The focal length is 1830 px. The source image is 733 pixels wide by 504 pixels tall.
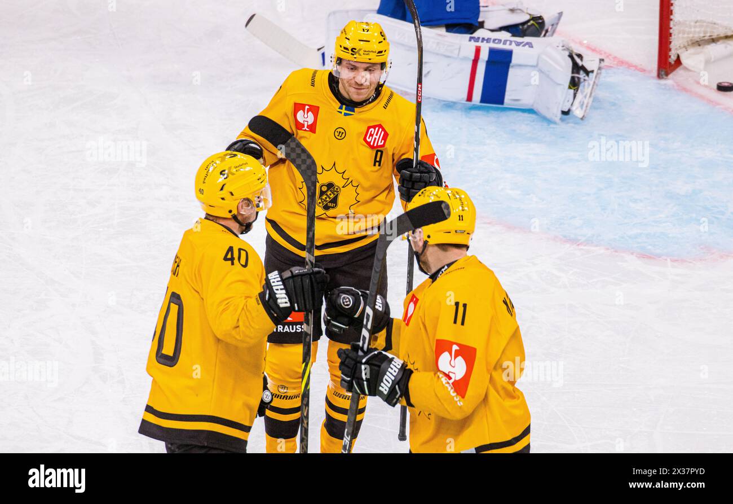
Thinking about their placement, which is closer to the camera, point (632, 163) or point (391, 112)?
point (391, 112)

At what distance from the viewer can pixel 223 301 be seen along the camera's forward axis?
4.89 m

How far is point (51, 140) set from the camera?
37.2 feet

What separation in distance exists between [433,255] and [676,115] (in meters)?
7.71

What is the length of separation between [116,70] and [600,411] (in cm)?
661

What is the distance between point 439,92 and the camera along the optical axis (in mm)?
12555

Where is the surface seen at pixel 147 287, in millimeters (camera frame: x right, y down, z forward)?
(-1047, 170, 8766)

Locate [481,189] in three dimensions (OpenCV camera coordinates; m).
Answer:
(0.67, -0.36, 10.66)

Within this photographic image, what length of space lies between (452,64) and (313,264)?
7.10 meters

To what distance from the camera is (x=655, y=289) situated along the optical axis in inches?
350

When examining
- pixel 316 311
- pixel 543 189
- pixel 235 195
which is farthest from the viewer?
pixel 543 189

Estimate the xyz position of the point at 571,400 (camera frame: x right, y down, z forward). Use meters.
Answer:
(0.83, 0.60, 7.44)

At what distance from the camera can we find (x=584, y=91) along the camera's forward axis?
485 inches

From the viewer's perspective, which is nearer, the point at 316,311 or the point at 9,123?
the point at 316,311

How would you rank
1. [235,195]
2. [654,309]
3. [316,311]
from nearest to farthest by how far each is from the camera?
1. [235,195]
2. [316,311]
3. [654,309]

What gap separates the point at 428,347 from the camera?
16.3 feet

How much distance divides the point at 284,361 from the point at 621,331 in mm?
2224

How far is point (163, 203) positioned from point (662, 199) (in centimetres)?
285

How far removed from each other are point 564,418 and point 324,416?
0.97 metres

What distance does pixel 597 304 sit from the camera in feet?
28.3

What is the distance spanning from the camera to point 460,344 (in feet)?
15.1

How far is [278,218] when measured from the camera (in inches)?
260

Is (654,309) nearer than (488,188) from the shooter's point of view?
Yes
